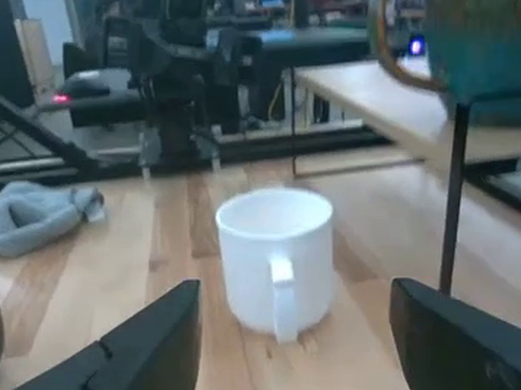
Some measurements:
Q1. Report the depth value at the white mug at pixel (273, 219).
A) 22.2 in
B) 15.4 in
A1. B

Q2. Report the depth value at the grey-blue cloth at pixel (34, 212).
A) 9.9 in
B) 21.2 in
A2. B

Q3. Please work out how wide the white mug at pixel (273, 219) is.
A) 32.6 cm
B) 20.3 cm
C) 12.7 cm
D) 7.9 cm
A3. D

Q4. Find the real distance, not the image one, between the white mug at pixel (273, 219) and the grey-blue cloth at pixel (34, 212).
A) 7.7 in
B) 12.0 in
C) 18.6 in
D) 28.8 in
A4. B

